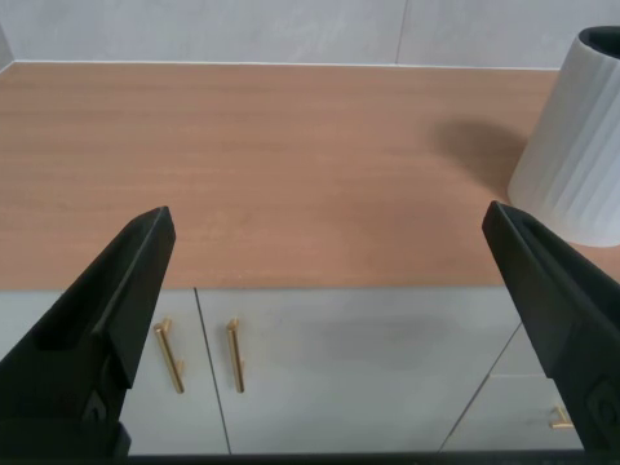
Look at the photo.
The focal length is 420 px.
The estimated depth of the holder @ column 618, row 136 from the camera is 41.2 cm.
The distance from the camera to the surface at column 345, row 94 is 77.4 cm.
Straight-line distance, the holder @ column 618, row 136 to the surface at column 317, row 397: 51.0 cm.
From the lens, the surface at column 204, row 63 is about 86.0 cm away.
Between the surface at column 447, row 225 and the surface at column 317, row 397, the lens is nearest to the surface at column 447, row 225.
The camera is separated from the surface at column 332, row 370 by 58.4 cm.
